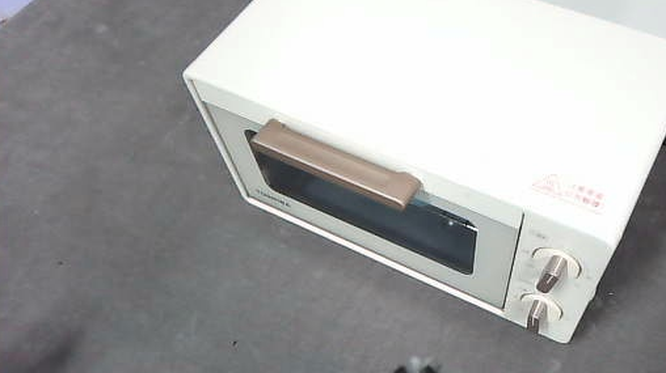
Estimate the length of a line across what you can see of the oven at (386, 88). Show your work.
Physical size ≈ 35.5 cm
Edges: (234, 19), (636, 201)
Size in the image = √((636 - 234)² + (201 - 19)²) = 441 px
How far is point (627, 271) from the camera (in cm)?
60.3
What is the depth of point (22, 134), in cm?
71.2
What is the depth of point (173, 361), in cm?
56.6
